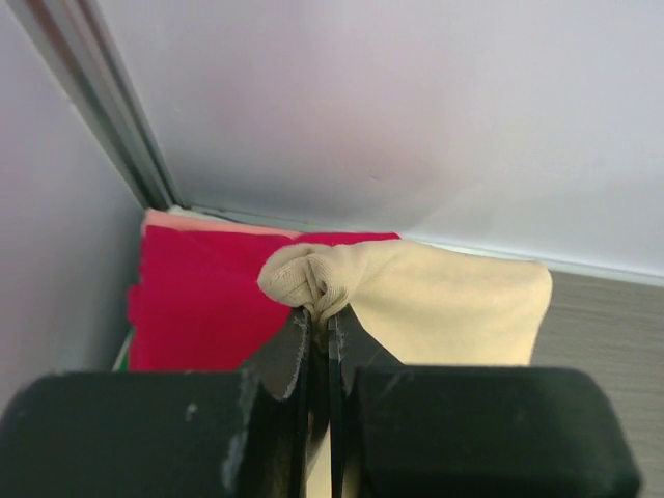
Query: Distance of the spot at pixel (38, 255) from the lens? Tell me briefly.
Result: Around 24.3 cm.
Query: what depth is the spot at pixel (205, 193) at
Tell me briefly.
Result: The depth is 43.8 cm.
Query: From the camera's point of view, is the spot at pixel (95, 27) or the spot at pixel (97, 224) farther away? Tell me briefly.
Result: I'd go with the spot at pixel (97, 224).
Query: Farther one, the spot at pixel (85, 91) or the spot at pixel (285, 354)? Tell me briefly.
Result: The spot at pixel (85, 91), I'd say.
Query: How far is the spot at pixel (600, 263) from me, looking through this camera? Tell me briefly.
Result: It's 50.6 cm away.
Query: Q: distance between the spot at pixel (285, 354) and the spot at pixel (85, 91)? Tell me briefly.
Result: It's about 25.8 cm.
